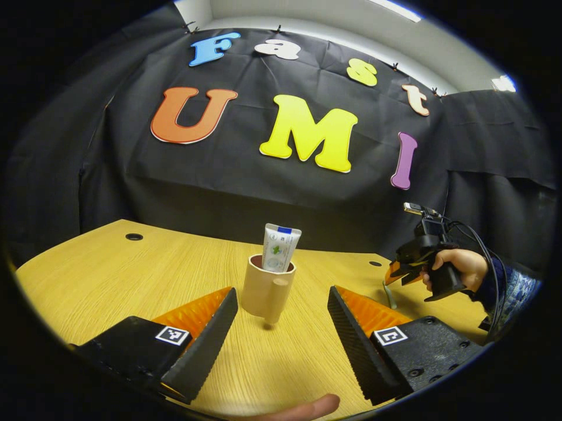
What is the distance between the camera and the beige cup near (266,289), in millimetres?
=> approx. 242 mm
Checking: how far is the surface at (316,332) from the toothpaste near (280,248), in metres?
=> approx. 0.155 m
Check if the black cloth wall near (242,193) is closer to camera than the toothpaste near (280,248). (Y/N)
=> N
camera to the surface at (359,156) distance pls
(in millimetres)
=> approx. 666 mm
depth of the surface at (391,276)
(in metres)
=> approx. 0.332 m
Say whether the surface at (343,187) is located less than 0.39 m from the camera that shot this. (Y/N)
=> N
